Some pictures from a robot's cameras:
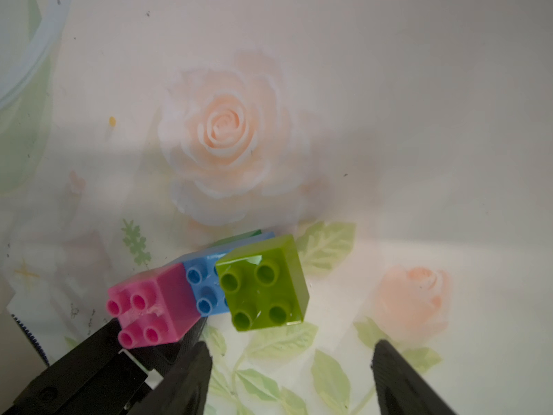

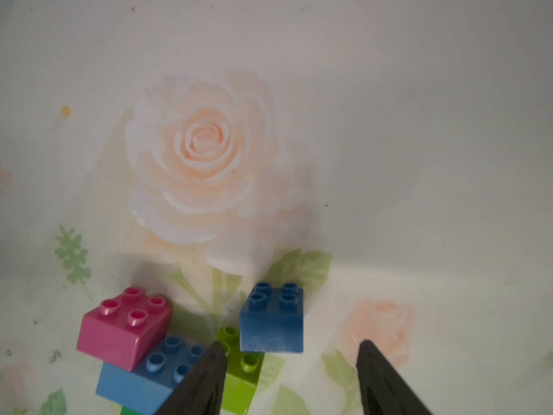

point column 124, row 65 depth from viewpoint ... 0.152 metres
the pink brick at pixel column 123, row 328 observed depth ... 0.135 metres
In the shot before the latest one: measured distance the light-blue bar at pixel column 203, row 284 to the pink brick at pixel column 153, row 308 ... 0.024 metres
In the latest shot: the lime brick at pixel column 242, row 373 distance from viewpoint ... 0.128 metres
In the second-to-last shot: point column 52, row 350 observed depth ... 0.251 metres
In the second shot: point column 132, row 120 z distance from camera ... 0.154 metres
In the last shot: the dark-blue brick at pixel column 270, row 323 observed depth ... 0.113 metres
